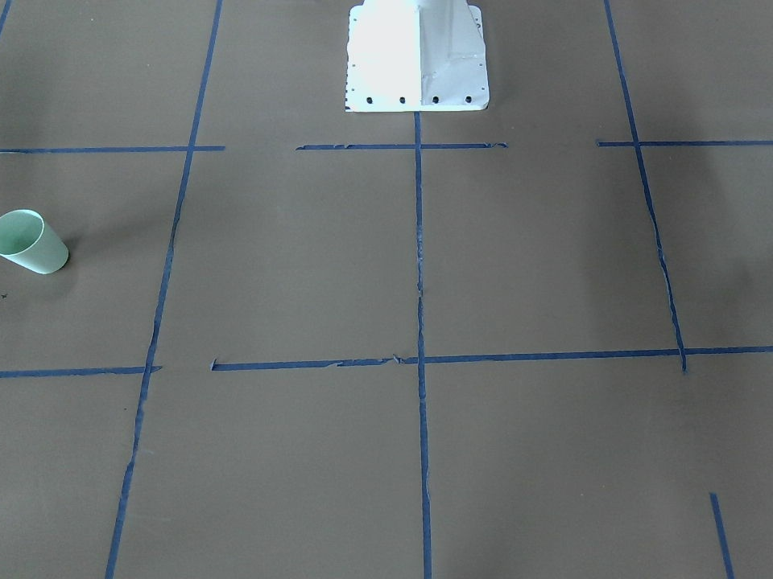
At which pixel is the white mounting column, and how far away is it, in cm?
(403, 55), 100.4 cm
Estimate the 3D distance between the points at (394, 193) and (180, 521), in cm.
58.3
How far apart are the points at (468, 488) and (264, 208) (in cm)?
55.7
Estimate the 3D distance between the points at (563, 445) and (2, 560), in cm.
74.1
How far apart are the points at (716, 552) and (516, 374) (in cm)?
35.2
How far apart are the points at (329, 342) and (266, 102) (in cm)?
48.7
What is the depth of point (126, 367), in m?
0.813
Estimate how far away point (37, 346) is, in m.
0.817
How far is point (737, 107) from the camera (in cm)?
106.9
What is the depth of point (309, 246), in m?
0.905
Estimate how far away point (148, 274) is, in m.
0.873
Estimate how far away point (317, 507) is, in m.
0.747
